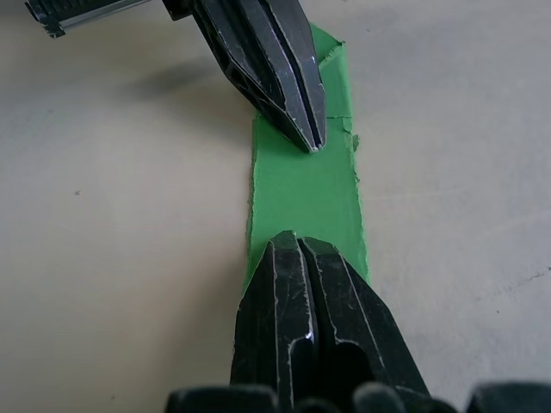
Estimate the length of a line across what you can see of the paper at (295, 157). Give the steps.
Actual size ≈ 3.9 cm
Opposite edges: (252, 161), (356, 153)
Size in the image = √((356 - 252)² + (161 - 153)²) = 104 px
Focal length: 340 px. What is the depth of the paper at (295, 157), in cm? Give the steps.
Depth = focal length × actual size / size in the image = 340 × 3.9 / 104 = 12.8 cm
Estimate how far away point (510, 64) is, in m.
0.147
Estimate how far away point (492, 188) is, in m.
0.119
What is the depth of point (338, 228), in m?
0.112
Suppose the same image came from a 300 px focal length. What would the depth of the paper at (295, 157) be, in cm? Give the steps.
Depth = focal length × actual size / size in the image = 300 × 3.9 / 104 = 11.2 cm
